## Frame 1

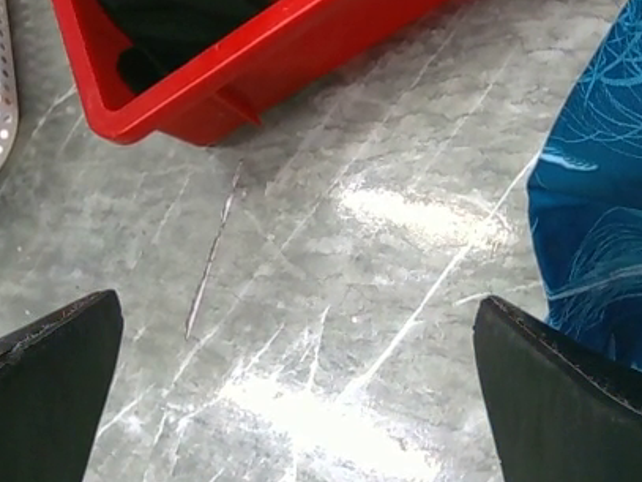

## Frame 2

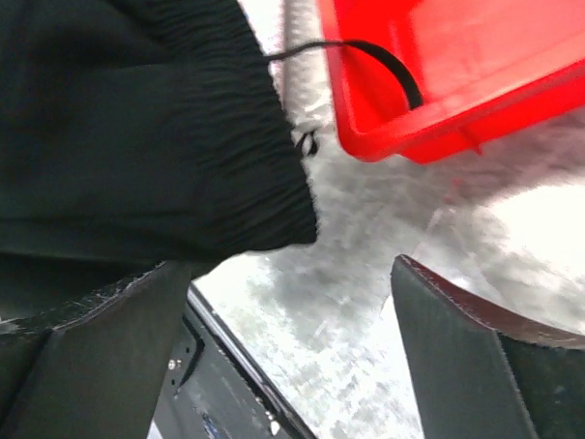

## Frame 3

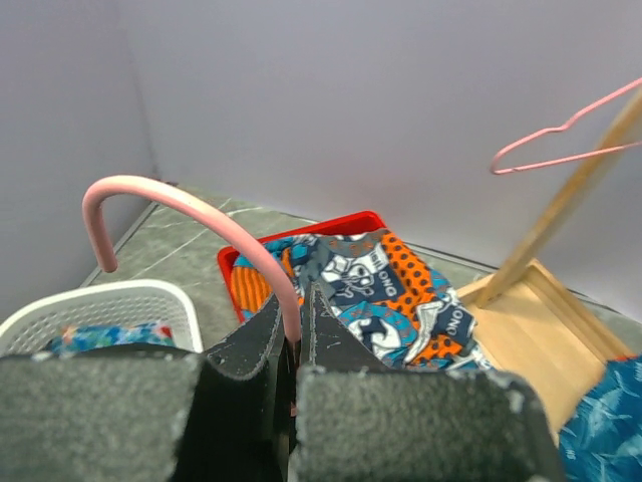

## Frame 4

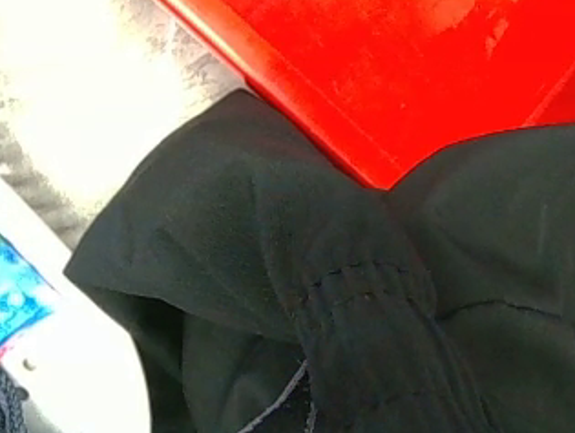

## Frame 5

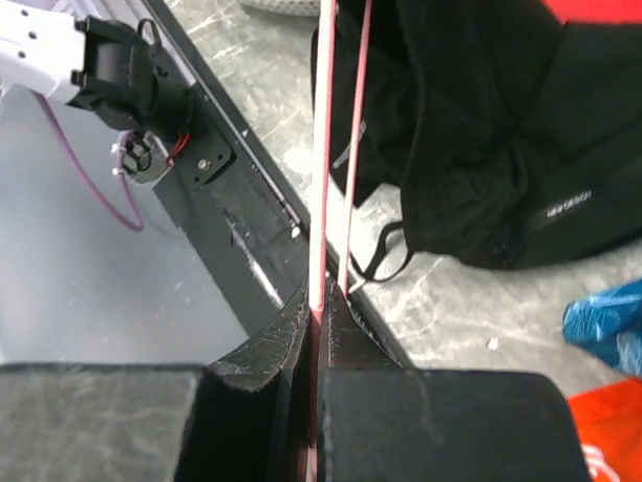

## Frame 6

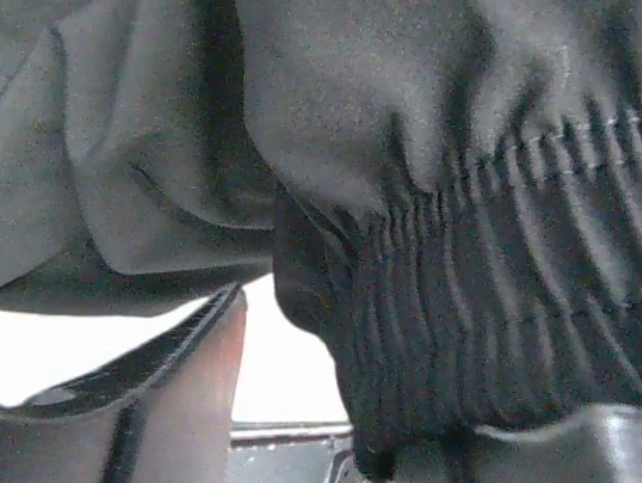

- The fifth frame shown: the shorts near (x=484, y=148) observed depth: 314 millimeters
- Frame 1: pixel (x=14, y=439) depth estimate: 99 millimeters
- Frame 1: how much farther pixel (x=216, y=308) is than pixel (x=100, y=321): 209 millimeters
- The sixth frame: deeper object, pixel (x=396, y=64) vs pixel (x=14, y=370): pixel (x=14, y=370)
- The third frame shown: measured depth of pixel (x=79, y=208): 615 millimeters
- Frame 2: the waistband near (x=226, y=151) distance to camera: 148 millimeters
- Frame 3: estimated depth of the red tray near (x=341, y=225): 685 millimeters
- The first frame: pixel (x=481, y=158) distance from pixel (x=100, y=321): 215 millimeters
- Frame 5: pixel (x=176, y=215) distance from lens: 505 millimeters
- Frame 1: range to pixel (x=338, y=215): 325 millimeters
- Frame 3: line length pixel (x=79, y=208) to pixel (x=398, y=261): 516 millimeters
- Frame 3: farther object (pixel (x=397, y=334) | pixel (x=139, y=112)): pixel (x=139, y=112)
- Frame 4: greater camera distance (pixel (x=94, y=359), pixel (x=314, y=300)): pixel (x=94, y=359)
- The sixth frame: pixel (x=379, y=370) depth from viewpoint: 88 millimeters
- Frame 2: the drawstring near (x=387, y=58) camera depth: 232 millimeters
